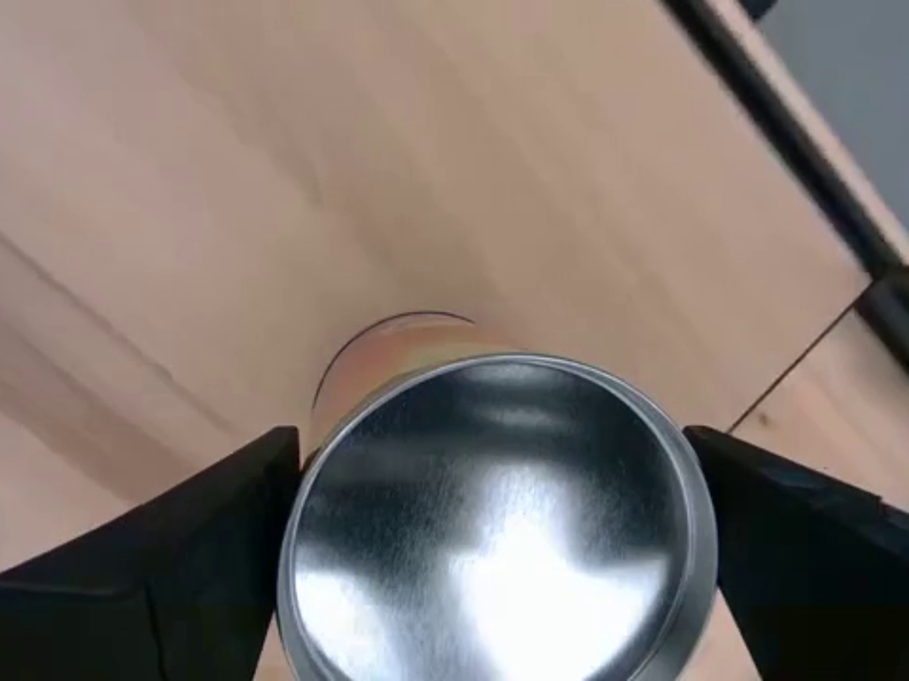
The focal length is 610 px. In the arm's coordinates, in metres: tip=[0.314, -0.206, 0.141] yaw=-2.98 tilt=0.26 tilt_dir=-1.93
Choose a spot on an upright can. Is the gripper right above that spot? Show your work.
Upright can: pixel (491, 521)
Spot straight below the gripper: (500, 448)
Error right in the picture ≈ -0.006 m
Error up in the picture ≈ -0.005 m
Picture right, in the arm's axes = (cos(yaw), sin(yaw)) = (cos(-2.98), sin(-2.98)) = (-0.987, -0.161)
Picture up, in the arm's axes = (-sin(yaw), cos(yaw)) = (0.161, -0.987)
Move = error right * picture right + error up * picture up = -0.006 * (-0.987, -0.161) + (-0.005) * (0.161, -0.987) = (0.005, 0.006) m
New position = tip + move = (0.314, -0.206) + (0.005, 0.006) = (0.319, -0.200) m
Distance to move = sqrt(0.005^2 + 0.006^2) = 0.008 m
Lined up (within 0.02 m)? 0.008 < 0.02, so yes
